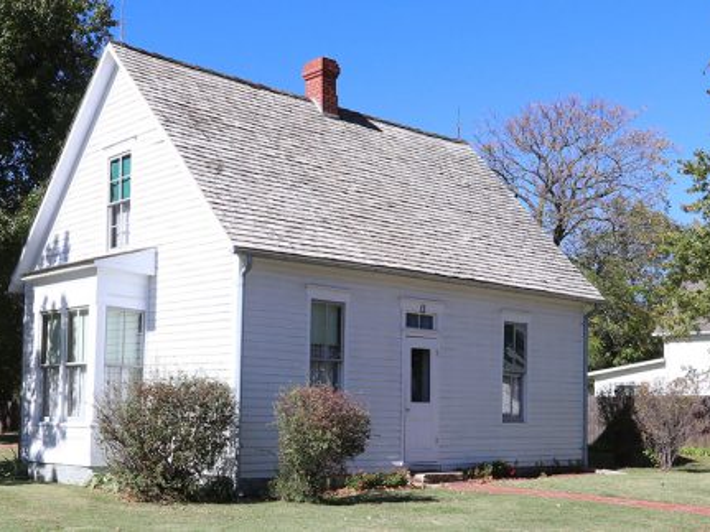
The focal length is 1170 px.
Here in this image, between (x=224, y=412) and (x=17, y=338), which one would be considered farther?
(x=17, y=338)

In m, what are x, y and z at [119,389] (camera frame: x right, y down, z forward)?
(-3.24, 1.71, 15.96)

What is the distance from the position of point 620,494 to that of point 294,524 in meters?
5.89

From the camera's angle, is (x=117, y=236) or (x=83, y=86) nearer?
(x=117, y=236)

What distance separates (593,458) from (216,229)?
12.3 metres

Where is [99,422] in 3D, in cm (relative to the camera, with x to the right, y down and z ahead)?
(-337, 208, 1527)

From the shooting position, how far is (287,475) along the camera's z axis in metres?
15.2

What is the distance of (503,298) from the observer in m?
20.2

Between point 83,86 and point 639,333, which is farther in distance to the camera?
point 639,333

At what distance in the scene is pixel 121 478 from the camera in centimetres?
1506

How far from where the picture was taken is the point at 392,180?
20.8 m

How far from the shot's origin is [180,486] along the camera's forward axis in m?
15.0

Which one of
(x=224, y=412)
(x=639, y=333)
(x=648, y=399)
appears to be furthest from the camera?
(x=639, y=333)

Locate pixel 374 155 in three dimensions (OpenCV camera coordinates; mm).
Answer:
(331, -1976, 21321)

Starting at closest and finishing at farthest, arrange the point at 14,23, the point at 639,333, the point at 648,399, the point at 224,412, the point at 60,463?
the point at 224,412, the point at 60,463, the point at 648,399, the point at 14,23, the point at 639,333

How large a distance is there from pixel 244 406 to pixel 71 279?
3753 millimetres

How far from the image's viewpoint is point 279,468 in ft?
50.7

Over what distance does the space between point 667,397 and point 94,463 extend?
1103 centimetres

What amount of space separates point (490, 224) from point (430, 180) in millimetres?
1333

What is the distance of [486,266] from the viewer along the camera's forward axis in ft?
65.6

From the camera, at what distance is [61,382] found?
17.9 metres

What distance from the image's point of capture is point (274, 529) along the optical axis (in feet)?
39.8

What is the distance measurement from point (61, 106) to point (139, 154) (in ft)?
39.5
